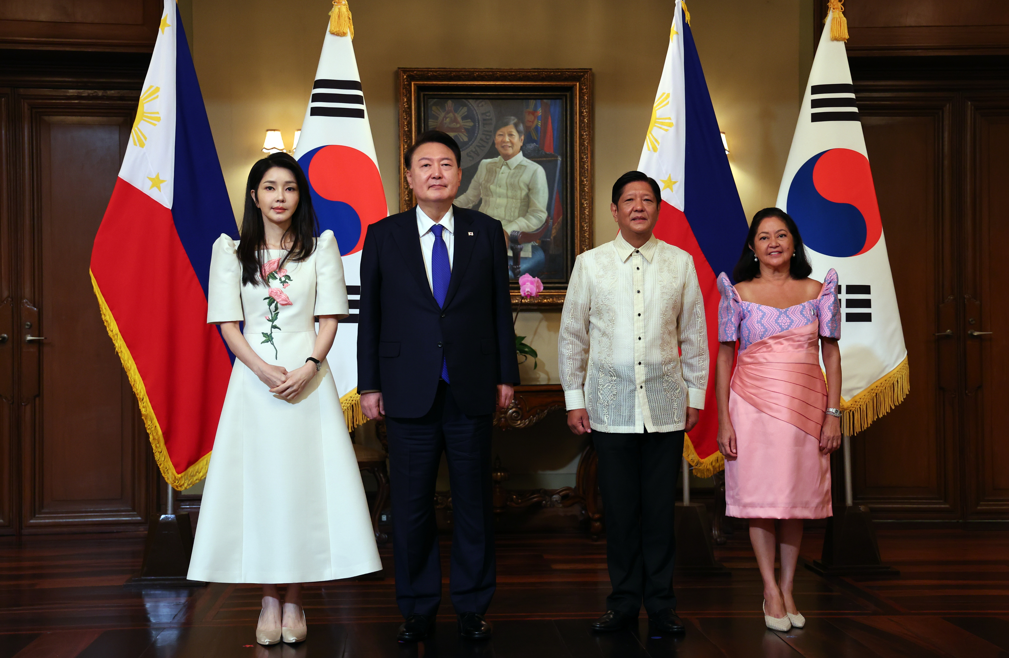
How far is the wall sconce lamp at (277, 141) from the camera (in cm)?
429.7
